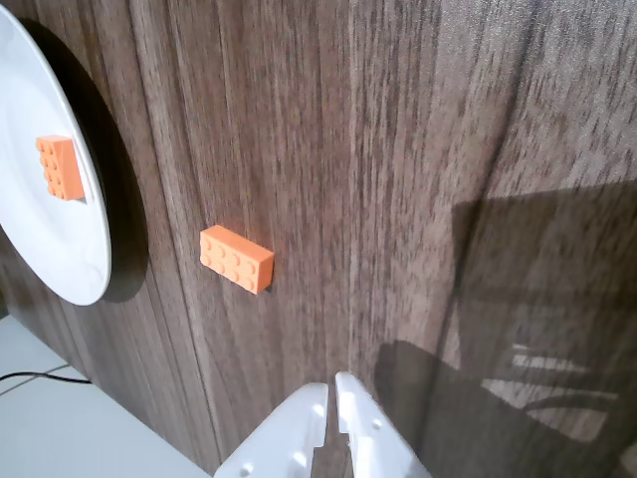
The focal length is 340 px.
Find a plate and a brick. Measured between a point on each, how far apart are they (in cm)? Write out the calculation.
Plate: at (59, 249), depth ≈ 27.2 cm
Brick: at (59, 166), depth ≈ 19.8 cm
Offset across the image ≈ 6.7 cm
Depth offset = 27.2 − 19.8 = 7.4 cm
Straight-line distance = √(offset across the image² + depth offset²) = √(6.7² + 7.4²) = 10.0 cm
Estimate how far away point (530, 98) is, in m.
0.08
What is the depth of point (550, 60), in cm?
7.8
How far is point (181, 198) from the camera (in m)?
0.18
